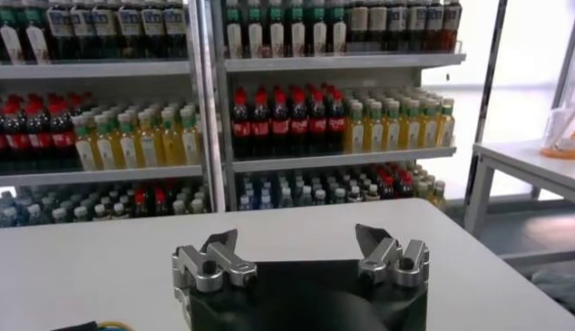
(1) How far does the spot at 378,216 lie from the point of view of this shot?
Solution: 567 mm
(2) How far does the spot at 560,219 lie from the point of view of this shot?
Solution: 1986 mm
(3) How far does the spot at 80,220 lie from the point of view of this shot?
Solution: 1111 mm
